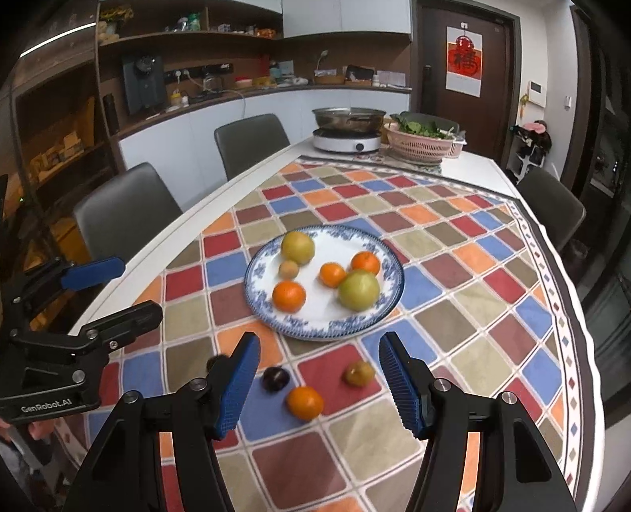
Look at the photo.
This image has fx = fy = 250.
Looking at the spot at (314,479) and the spot at (168,409), the camera sits closer to the spot at (168,409).
The estimated depth of the spot at (378,175) from the camera is 627 mm.
Comparing the spot at (180,374) with the spot at (432,125), the object at greater depth is the spot at (432,125).
The z-distance from the camera to the spot at (135,242) is 679 mm.
Seen from the camera, the spot at (252,118) lies at a depth of 903 mm.
The distance separating the spot at (252,118) and the spot at (378,175) is roughly 634 mm.
The spot at (180,374) and the spot at (432,125) are 975 mm apart.
